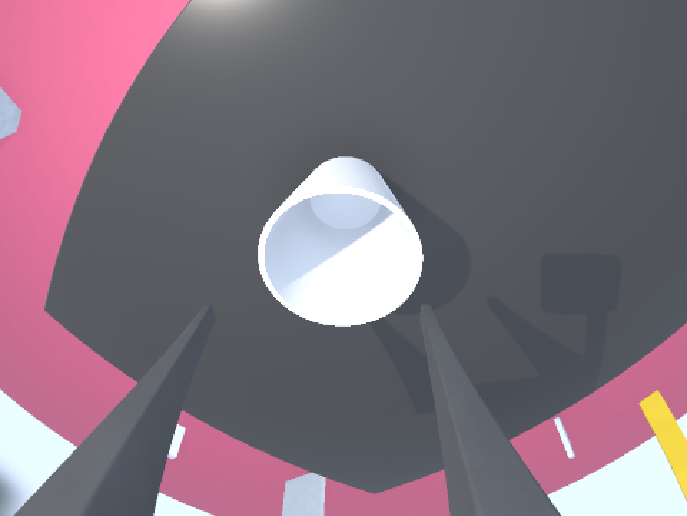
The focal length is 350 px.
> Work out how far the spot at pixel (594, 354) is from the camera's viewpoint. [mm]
~341 mm
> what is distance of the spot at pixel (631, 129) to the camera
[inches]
~7.9 in
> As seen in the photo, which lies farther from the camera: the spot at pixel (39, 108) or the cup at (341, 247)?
the spot at pixel (39, 108)
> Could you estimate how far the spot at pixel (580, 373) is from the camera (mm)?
~359 mm
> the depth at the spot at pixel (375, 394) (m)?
~0.375 m
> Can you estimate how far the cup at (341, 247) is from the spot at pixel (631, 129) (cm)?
~25.4 cm
